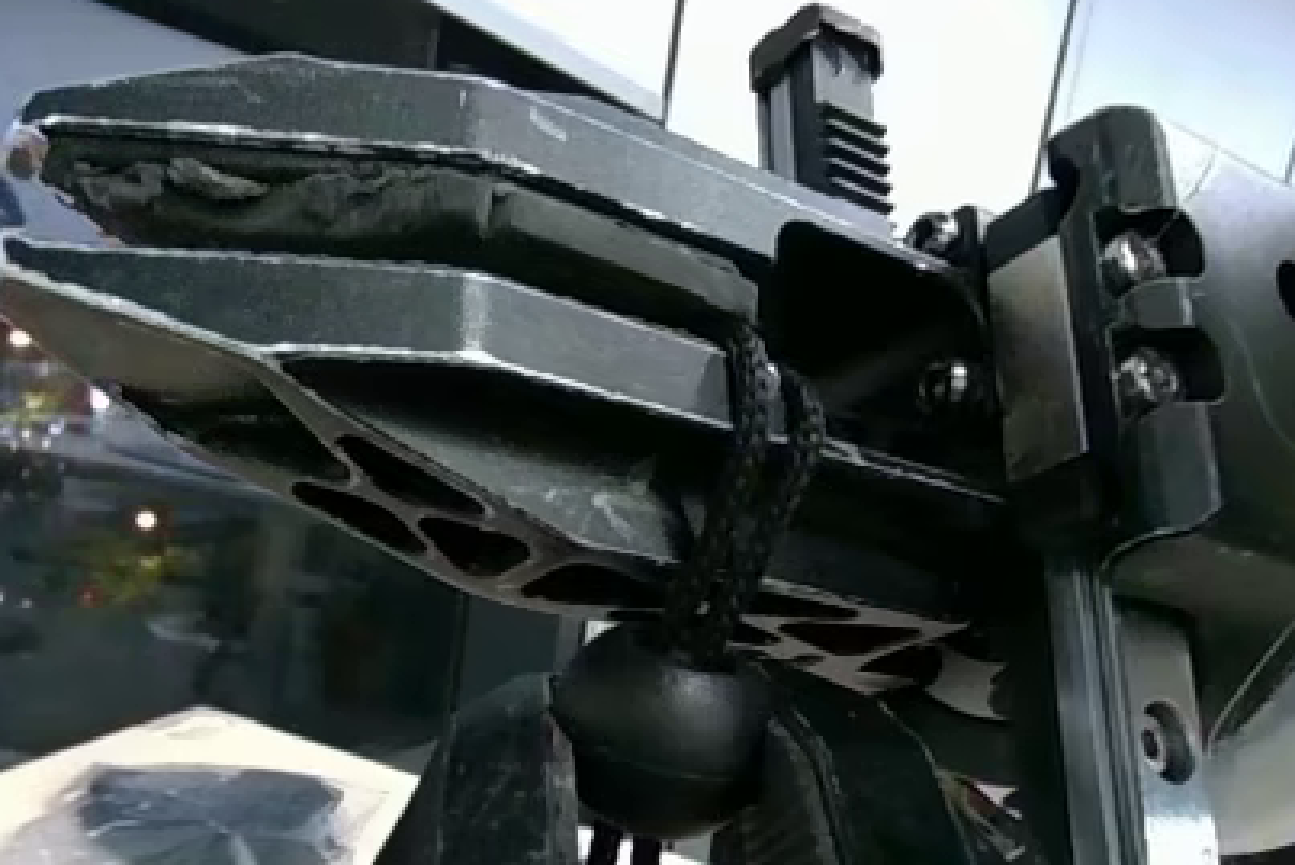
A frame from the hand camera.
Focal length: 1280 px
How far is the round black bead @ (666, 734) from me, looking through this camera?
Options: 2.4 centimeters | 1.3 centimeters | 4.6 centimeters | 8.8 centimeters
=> 8.8 centimeters
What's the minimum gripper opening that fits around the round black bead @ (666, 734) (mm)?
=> 15 millimeters
